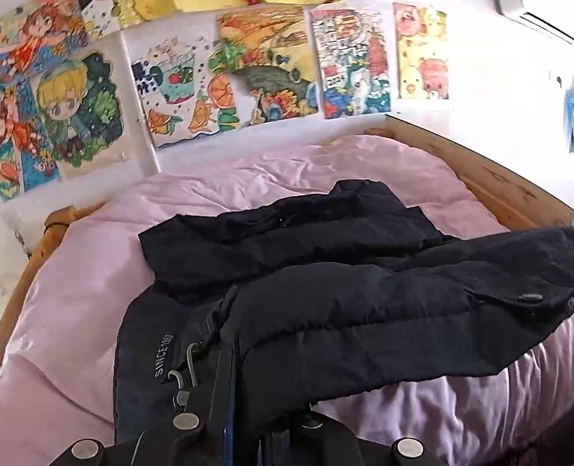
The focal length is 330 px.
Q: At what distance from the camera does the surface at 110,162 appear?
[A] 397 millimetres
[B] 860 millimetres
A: [B]
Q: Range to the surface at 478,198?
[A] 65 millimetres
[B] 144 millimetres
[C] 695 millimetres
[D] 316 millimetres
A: [C]
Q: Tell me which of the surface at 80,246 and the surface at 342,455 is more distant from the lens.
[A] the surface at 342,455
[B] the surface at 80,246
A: [B]
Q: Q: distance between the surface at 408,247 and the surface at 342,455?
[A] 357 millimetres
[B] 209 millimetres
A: [A]
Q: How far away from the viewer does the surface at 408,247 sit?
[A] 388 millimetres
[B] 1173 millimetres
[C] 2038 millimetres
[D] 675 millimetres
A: [A]
